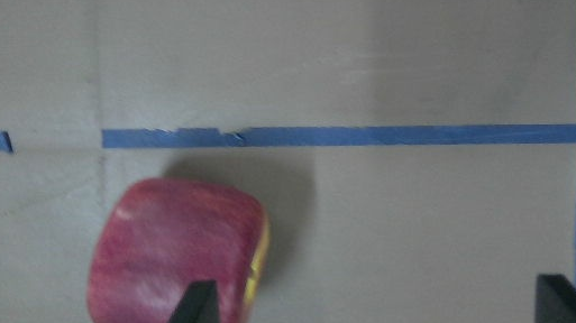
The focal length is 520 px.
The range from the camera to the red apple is 22.3 cm.
